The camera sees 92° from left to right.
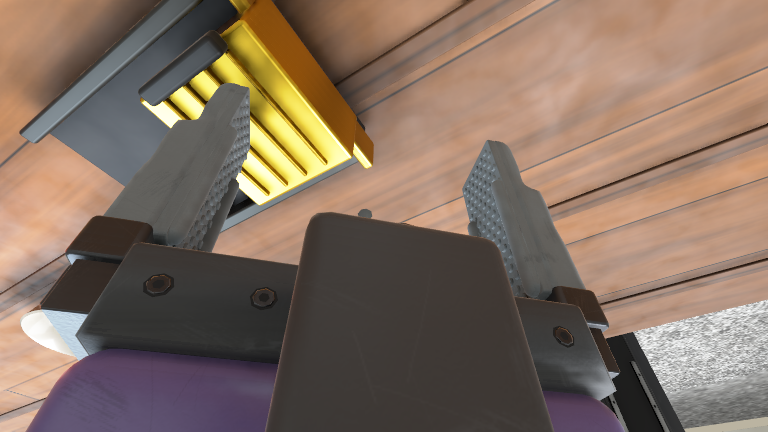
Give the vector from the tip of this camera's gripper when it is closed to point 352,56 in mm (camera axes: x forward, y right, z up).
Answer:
(36, -9, 52)

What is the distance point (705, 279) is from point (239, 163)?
38.6 cm

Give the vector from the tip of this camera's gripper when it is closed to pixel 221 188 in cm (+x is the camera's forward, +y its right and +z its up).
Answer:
(-3.2, -4.7, -2.1)

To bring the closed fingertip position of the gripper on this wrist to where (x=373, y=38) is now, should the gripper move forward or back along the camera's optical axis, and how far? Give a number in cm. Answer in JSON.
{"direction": "forward", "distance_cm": 3.0}

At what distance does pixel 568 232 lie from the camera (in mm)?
284

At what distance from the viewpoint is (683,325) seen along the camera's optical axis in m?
1.906

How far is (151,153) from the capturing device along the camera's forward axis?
0.217 metres

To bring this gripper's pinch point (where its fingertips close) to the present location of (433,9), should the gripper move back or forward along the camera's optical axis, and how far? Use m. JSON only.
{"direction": "forward", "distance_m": 0.021}

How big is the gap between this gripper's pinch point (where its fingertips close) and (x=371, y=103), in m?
0.064

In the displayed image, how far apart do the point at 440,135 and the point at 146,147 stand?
0.563 feet

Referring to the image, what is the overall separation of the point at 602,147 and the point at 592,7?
87mm

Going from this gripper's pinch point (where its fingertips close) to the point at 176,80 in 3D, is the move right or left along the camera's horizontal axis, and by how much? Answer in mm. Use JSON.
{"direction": "left", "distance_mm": 69}

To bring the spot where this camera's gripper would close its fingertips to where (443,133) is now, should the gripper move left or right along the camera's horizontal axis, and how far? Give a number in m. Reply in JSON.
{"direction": "right", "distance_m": 0.043}

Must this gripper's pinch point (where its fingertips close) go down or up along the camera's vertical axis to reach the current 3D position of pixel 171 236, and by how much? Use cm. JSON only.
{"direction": "down", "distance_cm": 3.5}

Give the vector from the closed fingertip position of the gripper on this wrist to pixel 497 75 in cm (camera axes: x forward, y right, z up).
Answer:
(4.4, 6.8, 4.5)

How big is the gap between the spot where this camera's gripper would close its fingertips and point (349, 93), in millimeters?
61

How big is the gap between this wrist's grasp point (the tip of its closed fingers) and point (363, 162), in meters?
0.040

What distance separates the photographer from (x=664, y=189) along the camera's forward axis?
10.01 inches

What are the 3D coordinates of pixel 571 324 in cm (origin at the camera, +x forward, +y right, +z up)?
(8.0, 4.1, -2.3)

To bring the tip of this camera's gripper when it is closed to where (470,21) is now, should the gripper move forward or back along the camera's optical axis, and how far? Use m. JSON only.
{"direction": "forward", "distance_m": 0.022}
